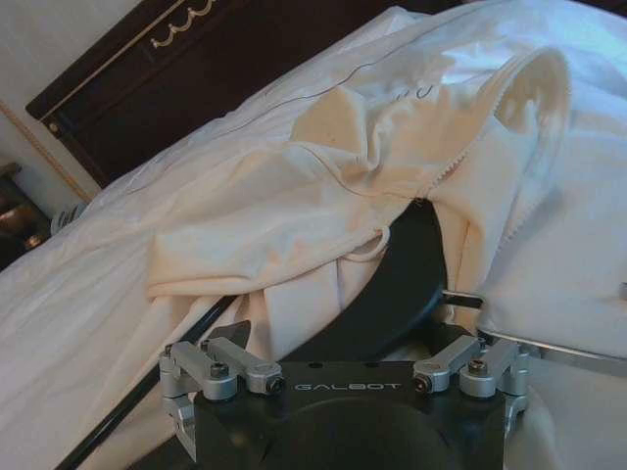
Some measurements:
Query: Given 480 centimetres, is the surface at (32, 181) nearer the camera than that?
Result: Yes.
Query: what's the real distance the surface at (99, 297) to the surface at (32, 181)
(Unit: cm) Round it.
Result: ~221 centimetres.
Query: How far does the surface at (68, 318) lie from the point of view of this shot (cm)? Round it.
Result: ~50 centimetres.
